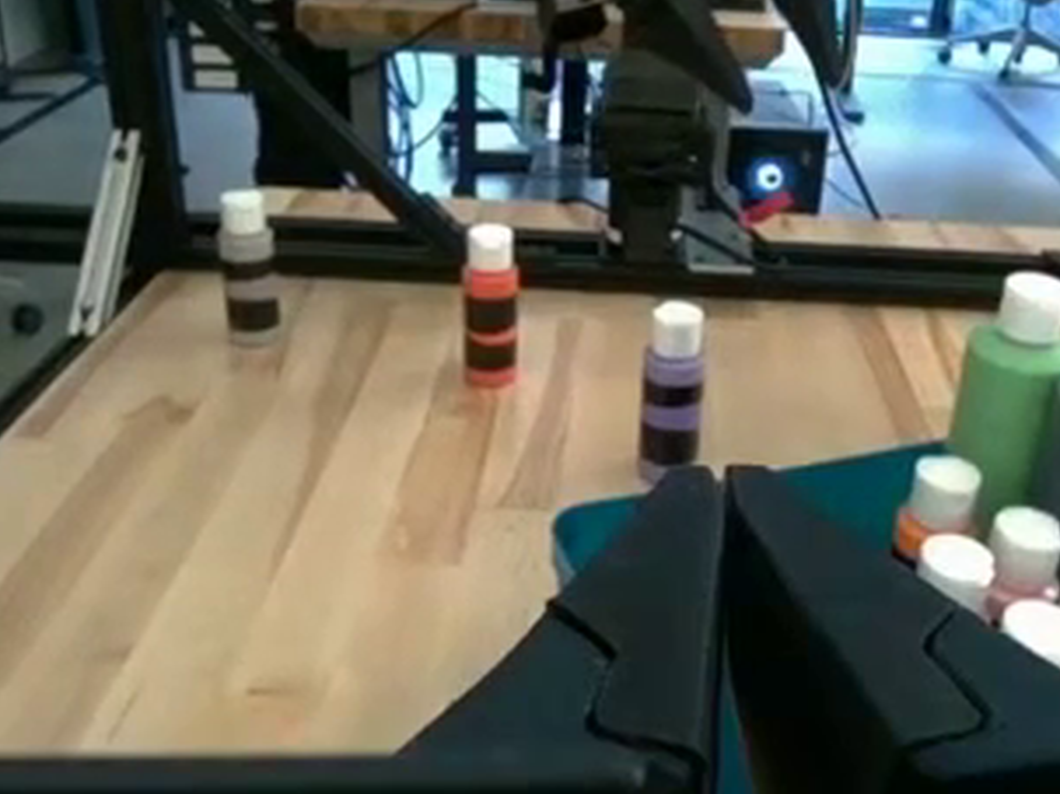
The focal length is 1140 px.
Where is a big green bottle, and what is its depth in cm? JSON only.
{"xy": [1026, 355], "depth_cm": 48.1}
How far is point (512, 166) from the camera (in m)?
2.948
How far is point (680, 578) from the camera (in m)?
0.080
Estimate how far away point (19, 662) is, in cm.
47.9
